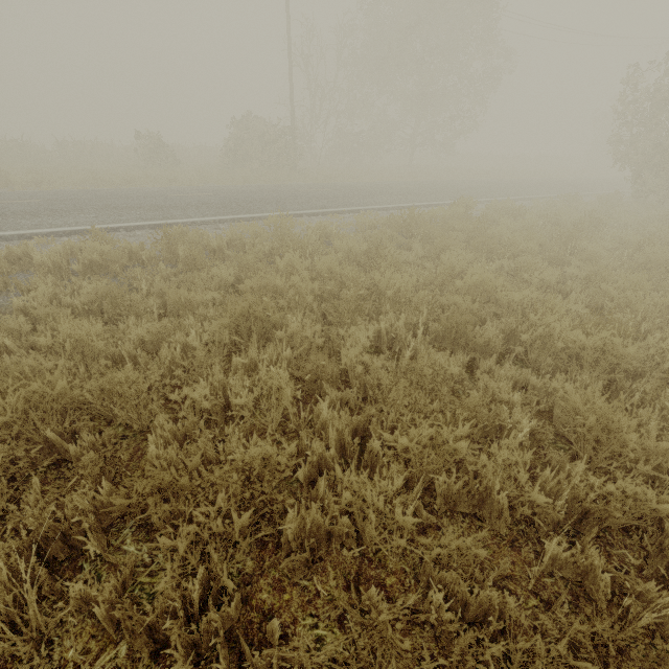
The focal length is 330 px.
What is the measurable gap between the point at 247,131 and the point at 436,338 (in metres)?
22.0

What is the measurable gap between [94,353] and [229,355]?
4.52 ft

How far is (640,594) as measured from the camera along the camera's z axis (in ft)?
6.22

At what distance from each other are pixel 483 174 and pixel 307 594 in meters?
29.7

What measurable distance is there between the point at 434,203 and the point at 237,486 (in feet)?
43.9

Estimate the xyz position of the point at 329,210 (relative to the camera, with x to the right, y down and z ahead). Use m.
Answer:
(-0.15, -4.03, 10.89)

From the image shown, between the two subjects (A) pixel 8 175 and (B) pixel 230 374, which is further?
(A) pixel 8 175

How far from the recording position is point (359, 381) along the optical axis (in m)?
3.41

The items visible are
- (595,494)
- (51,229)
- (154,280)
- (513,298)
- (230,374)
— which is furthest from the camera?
(51,229)

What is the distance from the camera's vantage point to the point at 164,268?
5480 mm

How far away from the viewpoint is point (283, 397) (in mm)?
2756

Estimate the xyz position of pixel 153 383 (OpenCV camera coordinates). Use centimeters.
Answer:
(-172, 46, 318)

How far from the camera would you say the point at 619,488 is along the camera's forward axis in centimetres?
221

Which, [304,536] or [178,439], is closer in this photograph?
[304,536]

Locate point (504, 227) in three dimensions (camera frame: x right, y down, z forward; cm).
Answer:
(419, -264, 825)

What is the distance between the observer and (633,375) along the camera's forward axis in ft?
12.5

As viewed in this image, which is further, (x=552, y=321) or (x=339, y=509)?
(x=552, y=321)

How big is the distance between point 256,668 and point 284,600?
0.33m

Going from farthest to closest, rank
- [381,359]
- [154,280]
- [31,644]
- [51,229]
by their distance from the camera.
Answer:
[51,229], [154,280], [381,359], [31,644]

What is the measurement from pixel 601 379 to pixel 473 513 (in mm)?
2238

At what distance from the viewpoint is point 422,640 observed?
173 cm

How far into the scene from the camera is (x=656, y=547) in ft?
7.41
